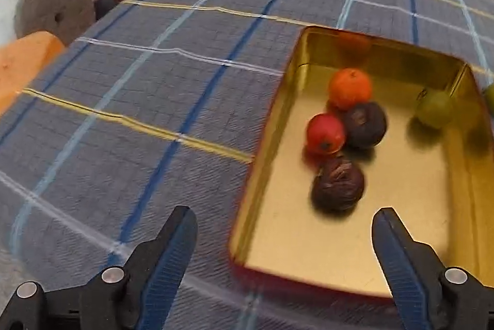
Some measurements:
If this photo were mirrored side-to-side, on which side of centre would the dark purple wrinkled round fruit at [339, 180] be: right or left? Left.
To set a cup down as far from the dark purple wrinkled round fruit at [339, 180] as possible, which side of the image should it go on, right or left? Left.
